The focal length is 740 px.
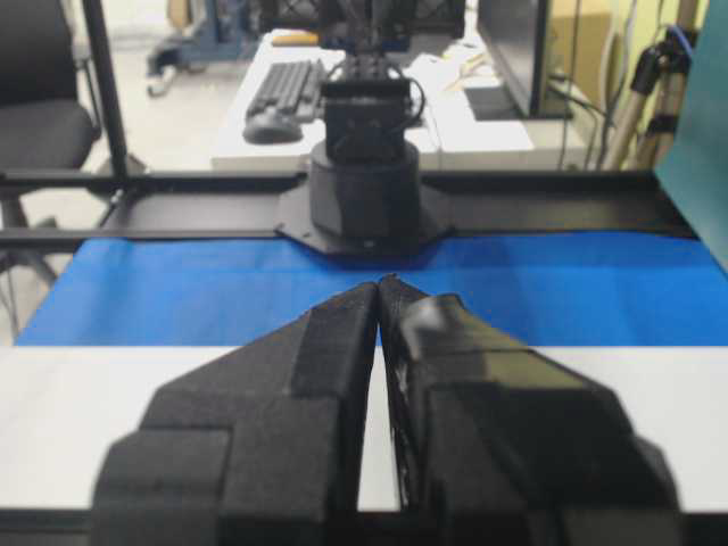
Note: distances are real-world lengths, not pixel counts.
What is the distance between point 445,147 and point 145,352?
30.99 inches

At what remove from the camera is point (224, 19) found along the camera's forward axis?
3919 mm

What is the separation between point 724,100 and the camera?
753mm

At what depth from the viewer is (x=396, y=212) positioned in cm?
76.6

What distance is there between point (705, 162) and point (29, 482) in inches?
28.30

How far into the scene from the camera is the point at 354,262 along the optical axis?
2.498 feet

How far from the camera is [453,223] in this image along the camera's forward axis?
2.681 feet

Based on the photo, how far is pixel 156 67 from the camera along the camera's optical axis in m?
3.919

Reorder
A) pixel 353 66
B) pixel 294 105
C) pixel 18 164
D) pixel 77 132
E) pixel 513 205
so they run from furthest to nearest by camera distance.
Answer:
pixel 77 132 → pixel 18 164 → pixel 294 105 → pixel 513 205 → pixel 353 66

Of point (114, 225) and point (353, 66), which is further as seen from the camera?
point (114, 225)

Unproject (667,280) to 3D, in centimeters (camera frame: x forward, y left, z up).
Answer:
(73.1, -30.4, 0.3)

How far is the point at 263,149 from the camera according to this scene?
120.9cm

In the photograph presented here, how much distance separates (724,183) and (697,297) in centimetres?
13.6

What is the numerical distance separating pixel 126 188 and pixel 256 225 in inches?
8.10

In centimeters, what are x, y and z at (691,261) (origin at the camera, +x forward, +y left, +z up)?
(76.4, -34.3, 2.3)

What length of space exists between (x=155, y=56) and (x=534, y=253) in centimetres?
357.2

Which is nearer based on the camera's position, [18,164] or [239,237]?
[239,237]

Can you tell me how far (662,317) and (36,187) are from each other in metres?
0.775

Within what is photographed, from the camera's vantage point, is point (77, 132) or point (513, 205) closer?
point (513, 205)

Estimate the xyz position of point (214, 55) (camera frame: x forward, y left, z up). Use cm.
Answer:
(395.6, 77.7, 122.3)

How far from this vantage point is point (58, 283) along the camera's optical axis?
0.725 m

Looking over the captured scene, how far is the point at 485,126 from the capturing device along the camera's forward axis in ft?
4.199

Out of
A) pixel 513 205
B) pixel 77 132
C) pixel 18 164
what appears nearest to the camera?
pixel 513 205
